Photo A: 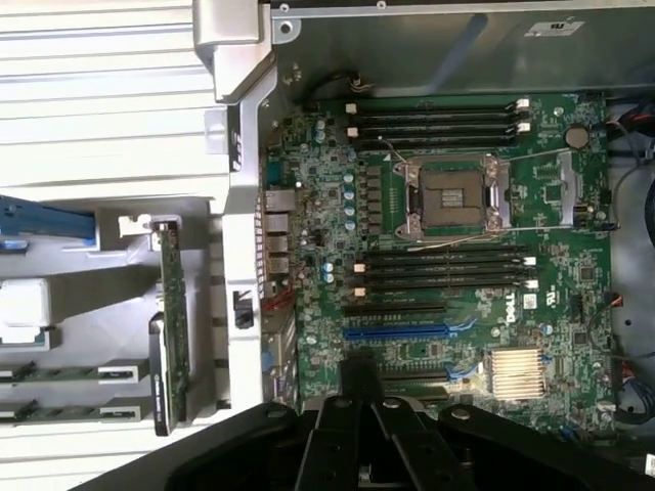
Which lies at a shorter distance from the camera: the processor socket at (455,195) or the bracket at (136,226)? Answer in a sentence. Between the processor socket at (455,195) and the bracket at (136,226), the one that comes first in depth is the bracket.
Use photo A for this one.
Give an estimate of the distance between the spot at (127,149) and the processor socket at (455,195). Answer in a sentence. In the real scene, the spot at (127,149) and the processor socket at (455,195) are separated by 30.6cm, point to point.
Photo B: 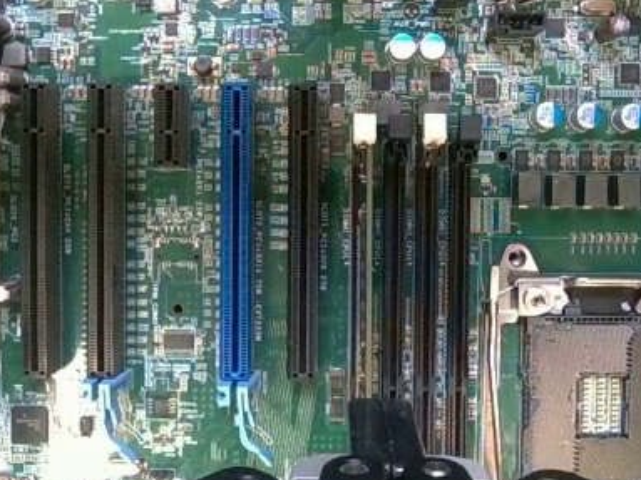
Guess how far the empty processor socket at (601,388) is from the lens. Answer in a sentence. In camera coordinates, the empty processor socket at (601,388) has a depth of 20.8cm.
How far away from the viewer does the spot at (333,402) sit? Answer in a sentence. From the viewpoint of this photo, the spot at (333,402) is 21.0cm away.
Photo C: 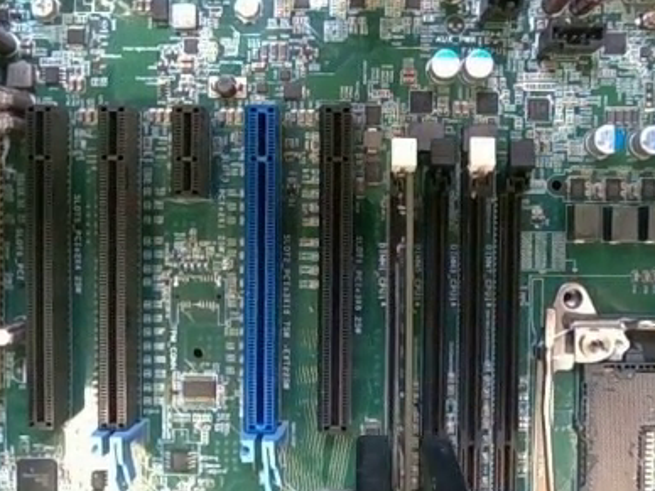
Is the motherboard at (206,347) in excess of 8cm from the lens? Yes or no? yes
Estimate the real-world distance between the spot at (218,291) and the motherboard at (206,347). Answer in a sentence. The straight-line distance between the spot at (218,291) and the motherboard at (206,347) is 1.6cm.
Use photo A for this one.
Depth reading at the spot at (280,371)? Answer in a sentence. Seen from the camera, the spot at (280,371) lies at a depth of 25.2cm.
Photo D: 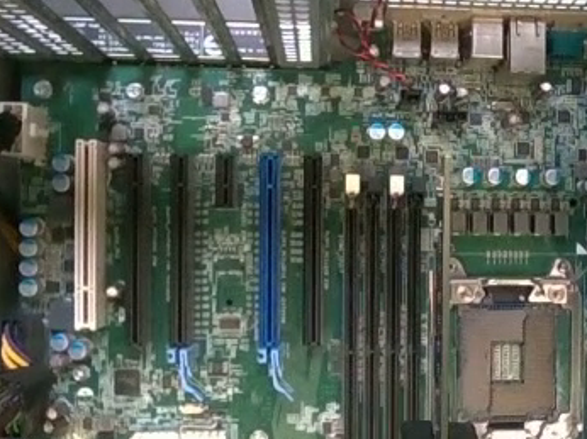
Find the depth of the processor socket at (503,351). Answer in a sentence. The processor socket at (503,351) lies at roughly 31.6cm from the camera.
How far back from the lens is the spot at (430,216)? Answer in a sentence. Relative to the camera, the spot at (430,216) sits at a depth of 32.1cm.
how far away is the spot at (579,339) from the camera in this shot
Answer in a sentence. The spot at (579,339) is at a depth of 31.6cm.
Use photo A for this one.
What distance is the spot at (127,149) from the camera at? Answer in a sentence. The camera sees the spot at (127,149) at a depth of 37.7cm.
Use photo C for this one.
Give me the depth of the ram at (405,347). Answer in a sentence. From where the picture was taken, the ram at (405,347) is about 18.5cm away.
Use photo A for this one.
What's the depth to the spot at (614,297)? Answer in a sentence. The estimated depth of the spot at (614,297) from the camera is 34.8cm.
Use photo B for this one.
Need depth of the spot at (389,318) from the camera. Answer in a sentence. Relative to the camera, the spot at (389,318) sits at a depth of 20.7cm.
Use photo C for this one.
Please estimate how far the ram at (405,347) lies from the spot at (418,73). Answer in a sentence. The distance from the ram at (405,347) to the spot at (418,73) is 7.7cm.
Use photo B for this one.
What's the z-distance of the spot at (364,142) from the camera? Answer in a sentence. In camera coordinates, the spot at (364,142) has a depth of 19.3cm.
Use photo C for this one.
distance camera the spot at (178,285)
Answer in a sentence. Relative to the camera, the spot at (178,285) sits at a depth of 19.3cm.
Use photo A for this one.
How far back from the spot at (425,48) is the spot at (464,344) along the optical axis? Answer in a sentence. How much farther the spot at (464,344) is than the spot at (425,48) from the camera: 9.3cm.
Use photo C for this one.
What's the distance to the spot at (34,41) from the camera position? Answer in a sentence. The spot at (34,41) appears at a camera distance of 19.4cm.
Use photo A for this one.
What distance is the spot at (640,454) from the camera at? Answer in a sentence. The depth of the spot at (640,454) is 35.4cm.
